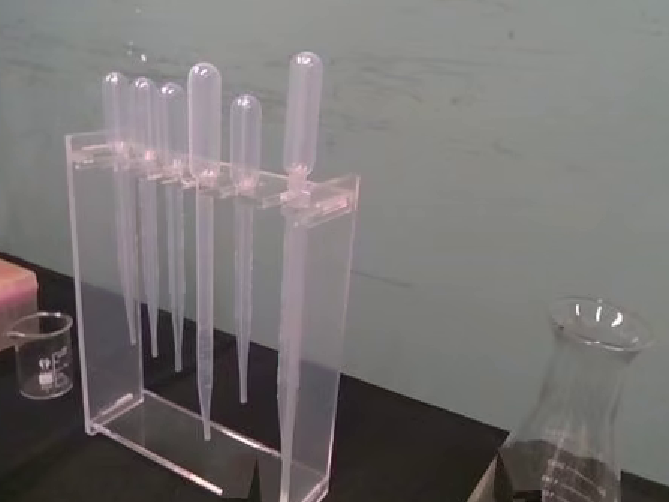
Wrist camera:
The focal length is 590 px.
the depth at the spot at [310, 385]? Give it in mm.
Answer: Roughly 285 mm from the viewpoint.
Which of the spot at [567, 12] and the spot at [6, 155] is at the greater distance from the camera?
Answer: The more distant is the spot at [6, 155].
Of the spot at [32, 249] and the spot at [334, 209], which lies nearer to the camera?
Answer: The spot at [334, 209] is closest.
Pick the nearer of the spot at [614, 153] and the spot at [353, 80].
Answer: Should be the spot at [614, 153].
